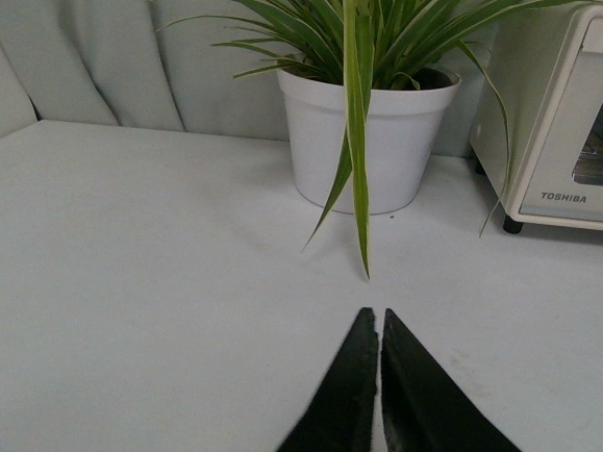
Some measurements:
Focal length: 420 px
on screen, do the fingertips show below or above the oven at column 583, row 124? below
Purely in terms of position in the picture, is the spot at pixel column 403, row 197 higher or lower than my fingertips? higher
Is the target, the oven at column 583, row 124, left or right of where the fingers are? right
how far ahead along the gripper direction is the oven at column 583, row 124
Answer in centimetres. 26 centimeters
